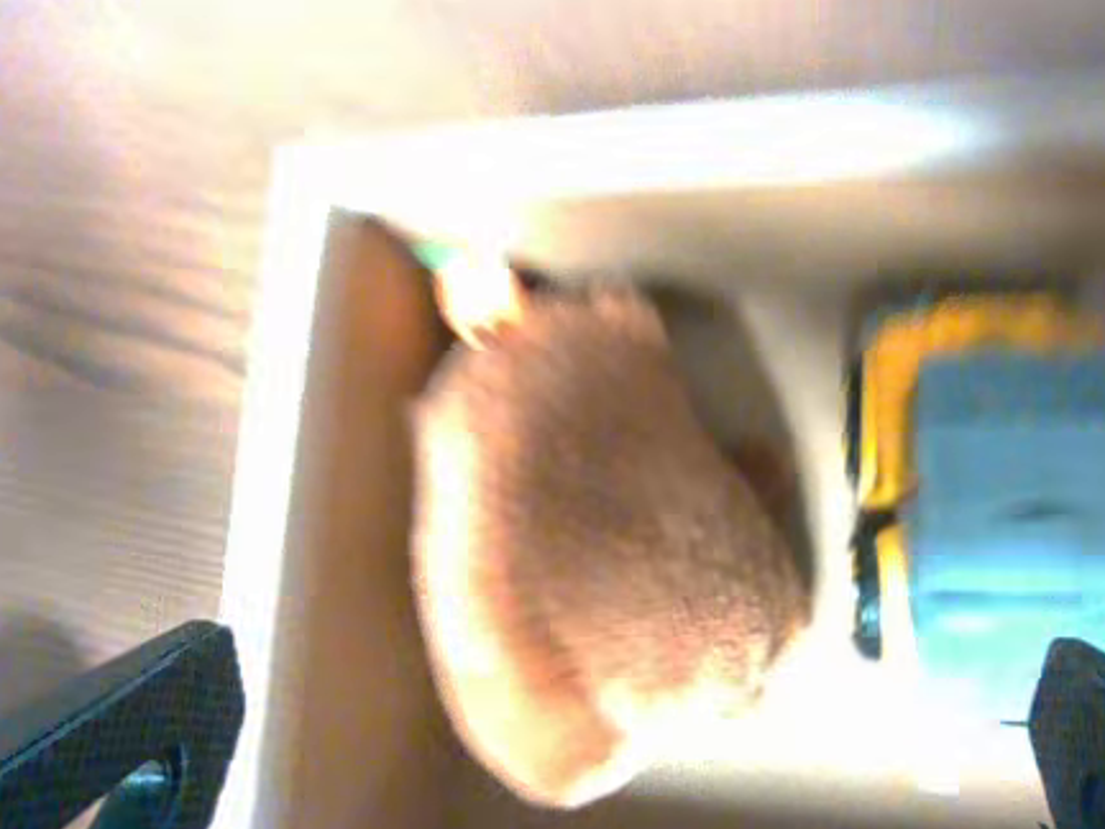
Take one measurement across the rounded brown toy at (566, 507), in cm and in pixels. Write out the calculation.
True size ≈ 6.8 cm
Opposite edges: (415, 593), (707, 428)
Size in pixels = sqrt((707 - 415)^2 + (593 - 428)^2) = 335 px
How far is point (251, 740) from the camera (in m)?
0.144
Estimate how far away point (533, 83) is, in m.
0.271
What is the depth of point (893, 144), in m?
0.140
